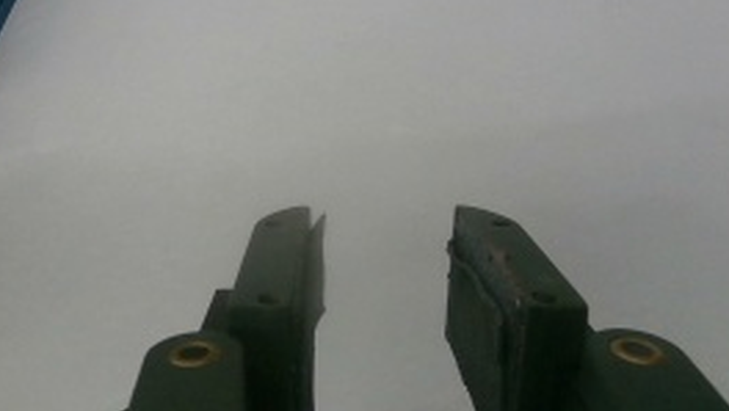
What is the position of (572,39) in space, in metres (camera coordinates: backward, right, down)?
(-0.204, 0.069, -0.055)

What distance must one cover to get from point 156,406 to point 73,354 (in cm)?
16.1

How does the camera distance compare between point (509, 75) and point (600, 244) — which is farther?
point (509, 75)

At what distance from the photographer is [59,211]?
9.38 inches

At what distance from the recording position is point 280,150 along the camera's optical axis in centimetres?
21.8

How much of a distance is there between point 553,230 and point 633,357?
10.3cm

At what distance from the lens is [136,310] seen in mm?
199

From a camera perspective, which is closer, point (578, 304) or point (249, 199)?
point (578, 304)

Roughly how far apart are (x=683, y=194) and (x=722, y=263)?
0.070ft

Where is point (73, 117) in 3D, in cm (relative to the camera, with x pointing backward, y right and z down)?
(-27.0, -13.5, -4.1)

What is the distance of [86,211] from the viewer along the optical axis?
0.233 m

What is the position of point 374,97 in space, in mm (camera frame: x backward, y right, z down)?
(-217, 3, -39)

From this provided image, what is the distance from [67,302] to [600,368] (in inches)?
7.74

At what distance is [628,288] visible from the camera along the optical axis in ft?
0.510

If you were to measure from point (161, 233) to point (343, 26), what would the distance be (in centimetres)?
10.9

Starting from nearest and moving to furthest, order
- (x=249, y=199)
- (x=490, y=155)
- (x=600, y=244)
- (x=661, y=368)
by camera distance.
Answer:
(x=661, y=368) → (x=600, y=244) → (x=490, y=155) → (x=249, y=199)

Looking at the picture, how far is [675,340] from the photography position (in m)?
0.146

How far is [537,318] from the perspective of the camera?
72 millimetres

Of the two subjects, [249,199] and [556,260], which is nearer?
[556,260]

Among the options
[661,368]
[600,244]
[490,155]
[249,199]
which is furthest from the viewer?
[249,199]

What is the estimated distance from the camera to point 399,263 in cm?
17.9

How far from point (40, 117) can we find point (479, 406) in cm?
26.8

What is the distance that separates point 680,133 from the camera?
0.570 feet
